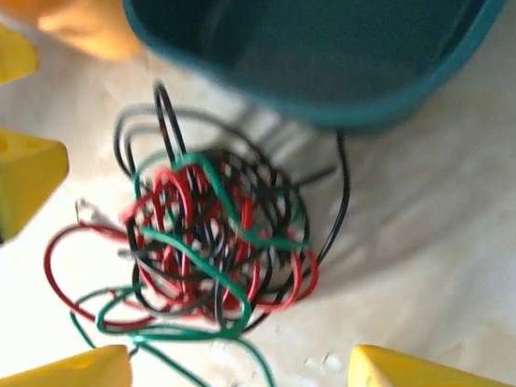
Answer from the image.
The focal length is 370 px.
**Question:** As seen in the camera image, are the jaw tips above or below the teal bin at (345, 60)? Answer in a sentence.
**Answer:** In the camera image, the jaw tips are below the teal bin at (345, 60).

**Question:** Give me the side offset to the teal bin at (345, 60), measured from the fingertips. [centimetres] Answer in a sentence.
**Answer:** The left-right offset of the teal bin at (345, 60) with respect to the end effector is 5.8cm right.

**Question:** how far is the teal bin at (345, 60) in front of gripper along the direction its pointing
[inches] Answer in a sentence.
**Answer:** Depth-wise, along the approach, the teal bin at (345, 60) lies in front of the fingers by 5.9in.

